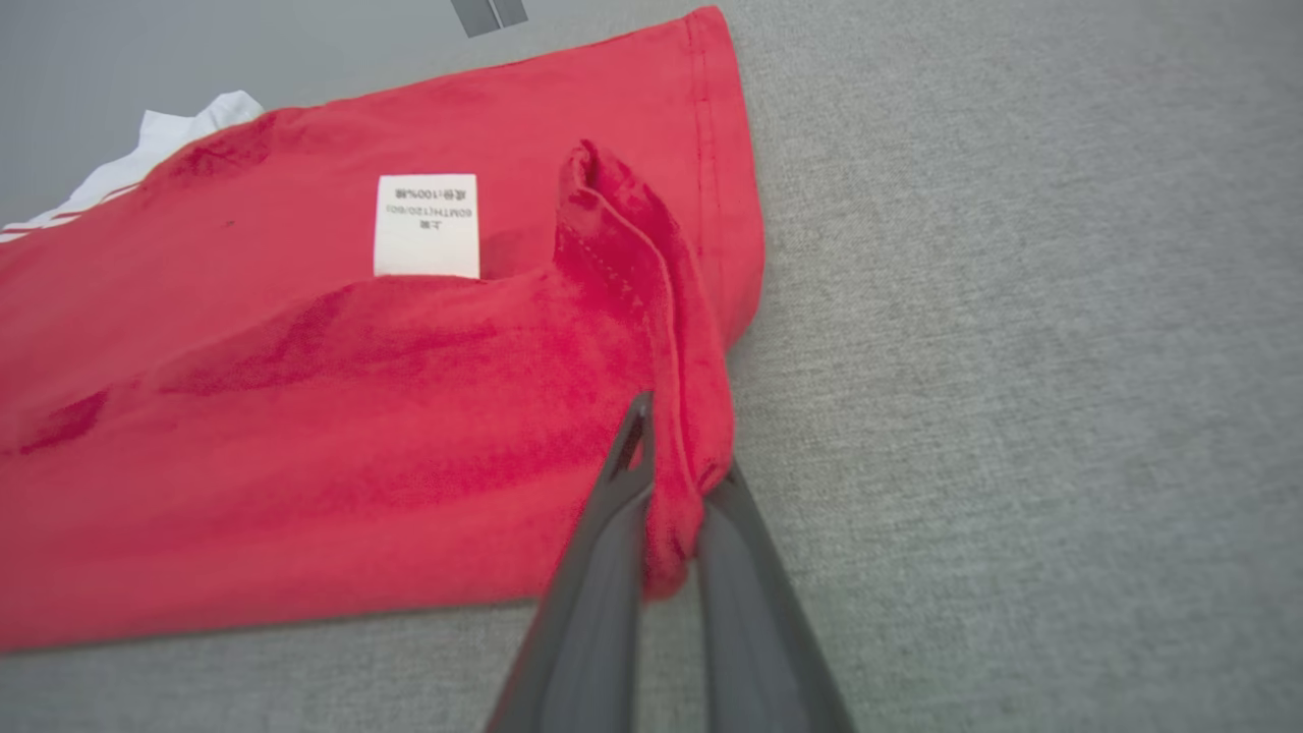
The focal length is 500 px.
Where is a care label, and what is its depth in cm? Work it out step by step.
Pixel: (428, 207)
Edge pixels: (376, 226), (477, 226)
Size in pixels = 477 - 376 = 101 px
Physical size: about 2.7 cm
Depth = focal length * physical size / size in pixels = 500 * 2.7 / 101 = 13.4 cm
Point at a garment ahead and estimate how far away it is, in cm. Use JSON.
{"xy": [305, 436], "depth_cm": 13.1}
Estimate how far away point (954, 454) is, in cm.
10.6
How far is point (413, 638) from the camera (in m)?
0.108
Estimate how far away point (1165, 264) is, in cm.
11.9
